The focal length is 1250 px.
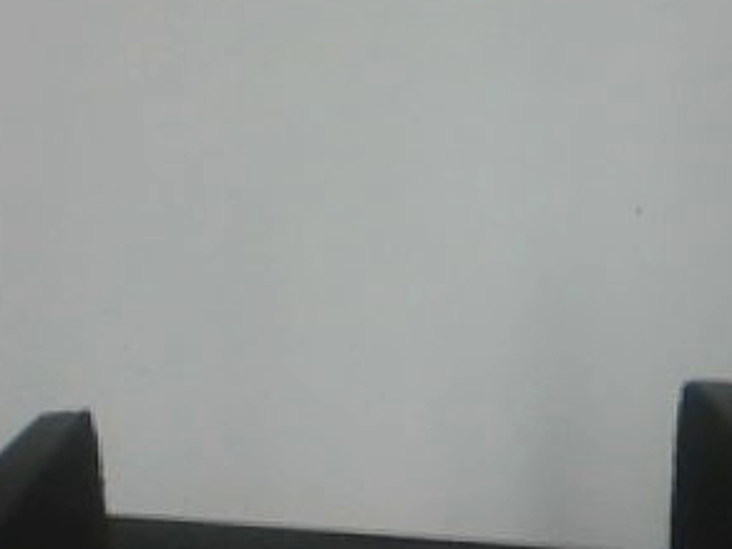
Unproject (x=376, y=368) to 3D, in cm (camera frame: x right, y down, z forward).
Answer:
(0.3, 2.4, 33.0)

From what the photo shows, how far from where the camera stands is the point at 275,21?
347 mm

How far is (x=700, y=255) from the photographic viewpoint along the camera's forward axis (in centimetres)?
33.3

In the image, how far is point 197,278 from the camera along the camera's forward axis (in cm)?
33.5

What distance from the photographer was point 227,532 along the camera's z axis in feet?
1.061

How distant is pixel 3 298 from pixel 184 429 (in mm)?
60

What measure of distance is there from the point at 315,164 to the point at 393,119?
0.025m

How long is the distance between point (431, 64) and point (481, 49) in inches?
0.58

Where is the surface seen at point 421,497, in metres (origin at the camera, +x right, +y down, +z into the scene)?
(0.014, 0.056, 0.324)

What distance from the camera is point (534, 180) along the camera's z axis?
1.108ft

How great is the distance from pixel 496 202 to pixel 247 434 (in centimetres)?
8.9

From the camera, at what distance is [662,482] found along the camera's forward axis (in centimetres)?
32.3

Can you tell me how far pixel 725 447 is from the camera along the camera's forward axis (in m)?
0.104

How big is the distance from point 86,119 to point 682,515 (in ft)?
0.843

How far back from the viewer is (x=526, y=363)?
1.080ft

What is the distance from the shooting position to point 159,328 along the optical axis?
333 mm

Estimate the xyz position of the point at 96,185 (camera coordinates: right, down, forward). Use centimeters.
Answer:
(-7.3, -2.4, 34.0)

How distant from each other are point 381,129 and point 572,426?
0.305 ft
